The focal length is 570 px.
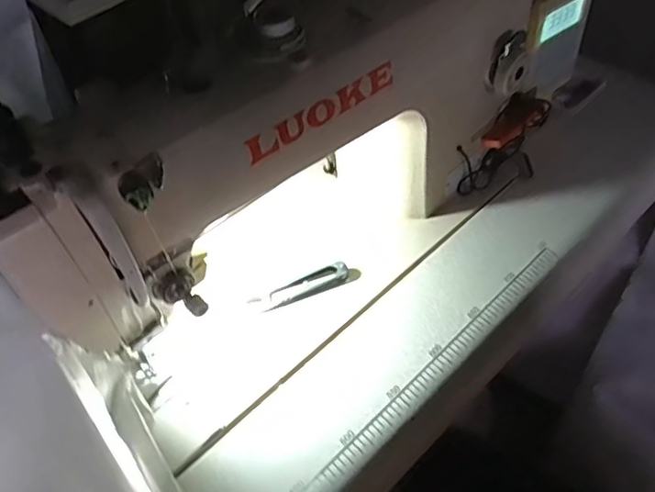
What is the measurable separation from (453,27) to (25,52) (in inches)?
35.09

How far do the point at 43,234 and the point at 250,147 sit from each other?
0.131 m

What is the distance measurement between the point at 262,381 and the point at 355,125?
21.5 centimetres

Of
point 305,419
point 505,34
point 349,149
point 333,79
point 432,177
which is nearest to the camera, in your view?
point 333,79

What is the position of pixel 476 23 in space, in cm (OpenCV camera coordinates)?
(12.6, -18.8, 48.6)

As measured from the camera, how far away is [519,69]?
1.630 ft

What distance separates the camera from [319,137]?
1.288 ft

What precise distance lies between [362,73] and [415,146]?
0.123 m

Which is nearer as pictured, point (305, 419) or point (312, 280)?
point (305, 419)

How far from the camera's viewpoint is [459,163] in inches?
21.86

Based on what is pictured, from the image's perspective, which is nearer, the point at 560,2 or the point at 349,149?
the point at 560,2

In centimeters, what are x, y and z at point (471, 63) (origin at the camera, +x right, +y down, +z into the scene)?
(12.6, -15.9, 50.1)

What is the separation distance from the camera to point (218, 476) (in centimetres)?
41.6

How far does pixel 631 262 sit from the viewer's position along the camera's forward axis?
2.600 ft

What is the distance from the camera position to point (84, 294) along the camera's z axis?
33.1 centimetres

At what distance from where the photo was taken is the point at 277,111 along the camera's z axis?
1.190 ft

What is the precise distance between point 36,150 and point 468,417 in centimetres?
57.2

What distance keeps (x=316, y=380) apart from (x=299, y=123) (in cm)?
20.7

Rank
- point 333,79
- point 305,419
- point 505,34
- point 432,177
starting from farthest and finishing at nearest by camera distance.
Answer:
point 432,177 > point 505,34 > point 305,419 > point 333,79

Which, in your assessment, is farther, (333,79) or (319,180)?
(319,180)

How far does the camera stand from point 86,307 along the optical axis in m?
0.337

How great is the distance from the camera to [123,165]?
312 mm

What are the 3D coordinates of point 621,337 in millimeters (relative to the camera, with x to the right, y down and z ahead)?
(359, 111, 701)
